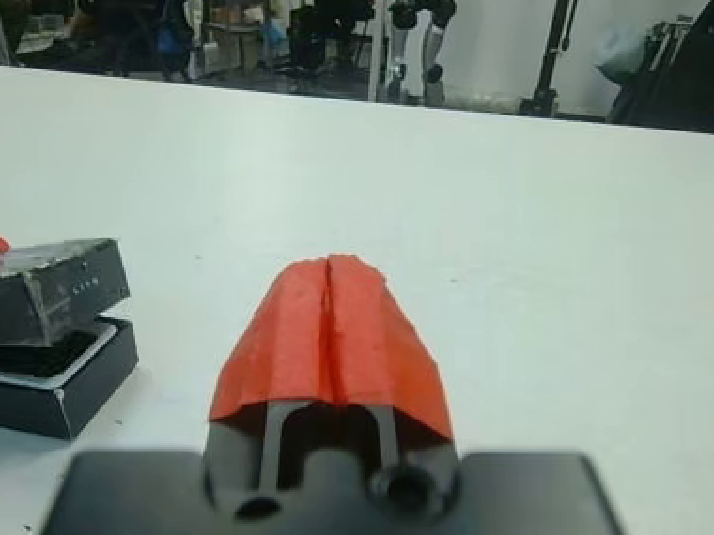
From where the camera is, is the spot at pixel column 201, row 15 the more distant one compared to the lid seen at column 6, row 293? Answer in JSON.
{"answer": true}
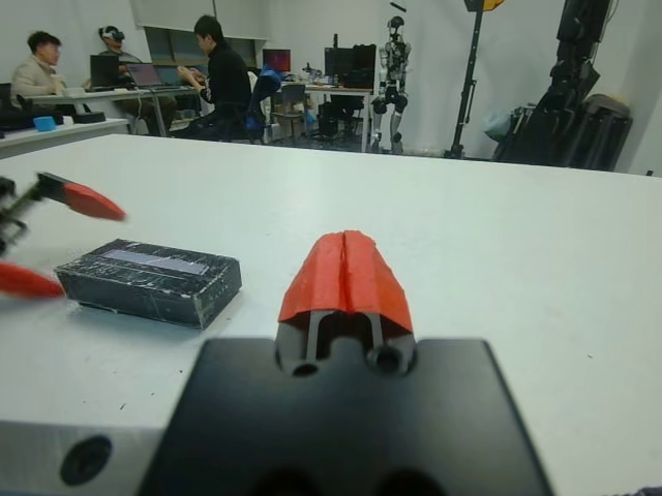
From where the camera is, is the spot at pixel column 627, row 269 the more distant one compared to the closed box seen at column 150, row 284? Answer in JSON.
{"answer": true}
